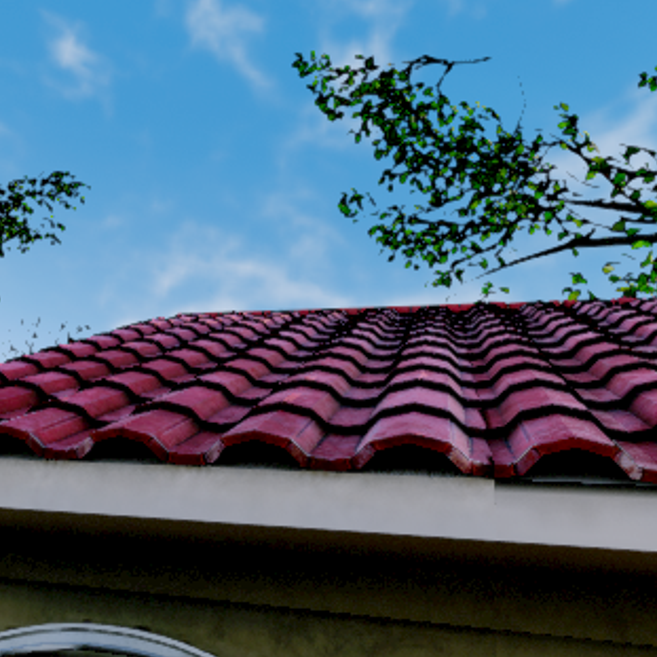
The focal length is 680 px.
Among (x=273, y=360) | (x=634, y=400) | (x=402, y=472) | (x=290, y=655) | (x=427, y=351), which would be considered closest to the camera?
(x=402, y=472)

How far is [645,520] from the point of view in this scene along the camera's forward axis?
225cm

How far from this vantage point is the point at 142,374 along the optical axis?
3.86 metres

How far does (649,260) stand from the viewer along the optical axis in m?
10.8

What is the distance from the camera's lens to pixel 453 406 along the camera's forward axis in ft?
9.77

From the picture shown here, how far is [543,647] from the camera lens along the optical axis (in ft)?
8.35

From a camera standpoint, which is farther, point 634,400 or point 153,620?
point 634,400

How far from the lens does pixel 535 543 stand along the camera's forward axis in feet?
7.42

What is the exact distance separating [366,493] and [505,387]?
3.66 feet

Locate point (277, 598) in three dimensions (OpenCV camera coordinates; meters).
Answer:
(-0.22, 1.08, 2.72)

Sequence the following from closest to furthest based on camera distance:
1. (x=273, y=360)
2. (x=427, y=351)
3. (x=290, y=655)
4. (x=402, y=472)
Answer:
(x=402, y=472)
(x=290, y=655)
(x=427, y=351)
(x=273, y=360)

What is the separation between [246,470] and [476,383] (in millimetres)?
1575

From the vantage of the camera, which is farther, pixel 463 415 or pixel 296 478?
pixel 463 415

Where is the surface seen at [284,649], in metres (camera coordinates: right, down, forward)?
(-0.19, 1.24, 2.63)

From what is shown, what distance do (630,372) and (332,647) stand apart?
1914 millimetres

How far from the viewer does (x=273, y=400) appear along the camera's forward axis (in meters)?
3.01

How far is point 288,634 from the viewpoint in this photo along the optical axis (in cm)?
266

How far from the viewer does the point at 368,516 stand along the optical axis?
236 centimetres

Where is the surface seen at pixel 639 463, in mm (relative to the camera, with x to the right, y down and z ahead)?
(960, 430, 2341)

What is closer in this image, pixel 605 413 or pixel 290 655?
pixel 290 655

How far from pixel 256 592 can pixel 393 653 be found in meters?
0.57

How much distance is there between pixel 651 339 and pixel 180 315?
4.86 m

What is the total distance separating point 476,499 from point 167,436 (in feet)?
3.85
